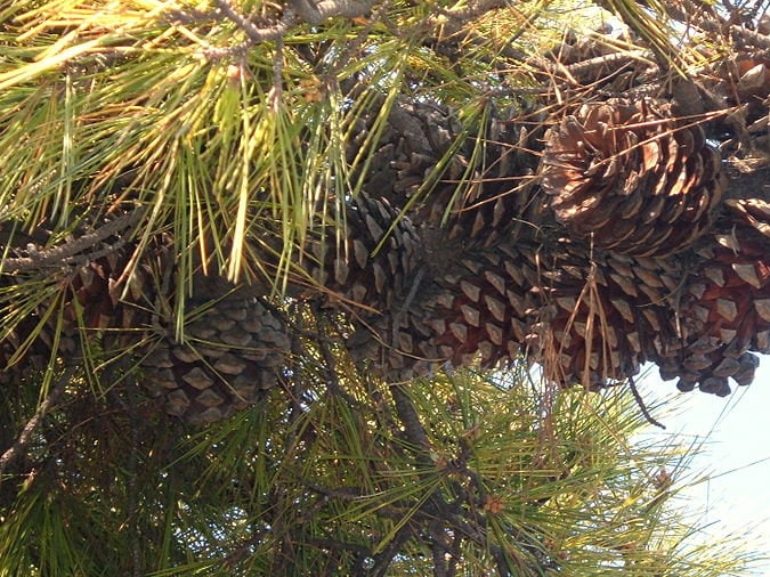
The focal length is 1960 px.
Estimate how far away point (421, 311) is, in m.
0.854
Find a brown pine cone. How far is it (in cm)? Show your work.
Position in the image: (632, 179)
Edge pixels: (545, 151), (716, 204)
Size in the image = √((716 - 545)² + (204 - 151)²) = 179 px
True size ≈ 7.4 cm
Distance from the camera = focal length × true size / size in the image = 1960 × 7.4 / 179 = 81.0 cm
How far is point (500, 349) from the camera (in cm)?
85.3
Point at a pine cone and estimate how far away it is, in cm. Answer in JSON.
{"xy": [755, 291], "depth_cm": 83.5}
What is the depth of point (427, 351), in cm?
86.0
